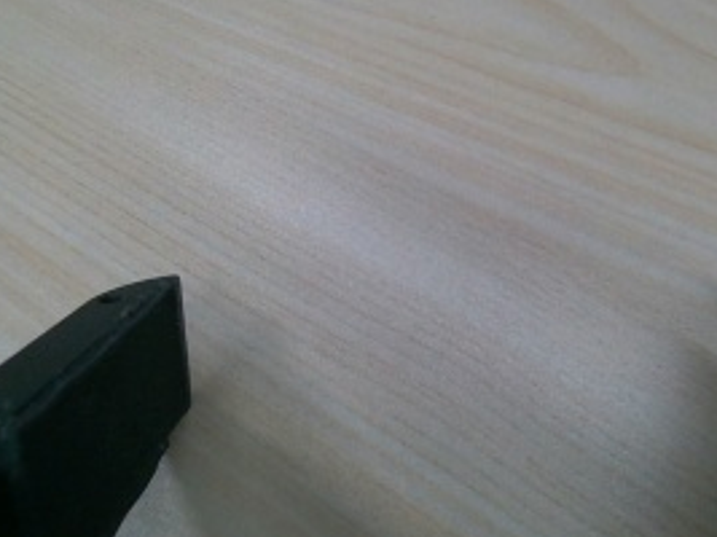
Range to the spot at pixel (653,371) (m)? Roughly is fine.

~0.10 m.

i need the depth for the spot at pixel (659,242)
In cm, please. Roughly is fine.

~11 cm.

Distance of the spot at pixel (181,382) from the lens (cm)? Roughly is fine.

~9 cm.

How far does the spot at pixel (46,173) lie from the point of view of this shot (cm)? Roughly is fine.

~12 cm.

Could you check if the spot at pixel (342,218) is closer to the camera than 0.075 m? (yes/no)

No.

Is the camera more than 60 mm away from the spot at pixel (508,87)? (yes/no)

Yes.

